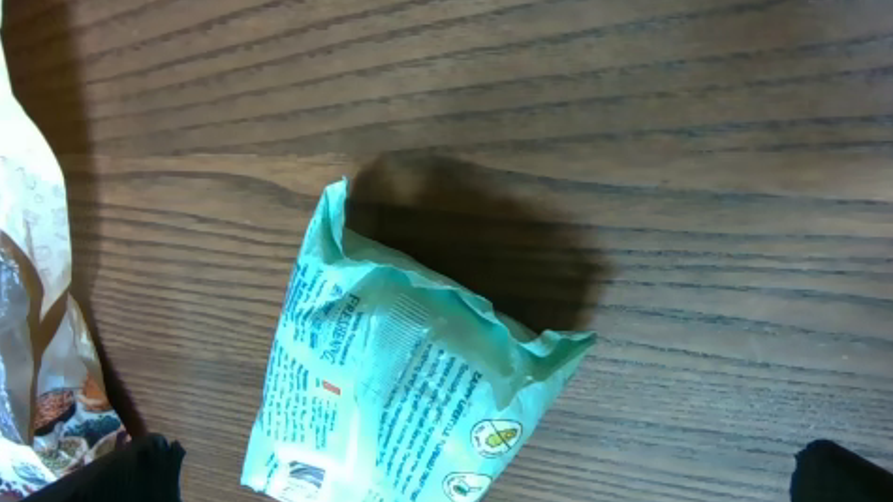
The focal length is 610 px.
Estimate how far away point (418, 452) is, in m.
0.15
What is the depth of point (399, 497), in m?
0.17
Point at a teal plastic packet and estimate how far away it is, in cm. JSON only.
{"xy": [414, 382], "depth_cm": 14.1}
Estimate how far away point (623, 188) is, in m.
0.14
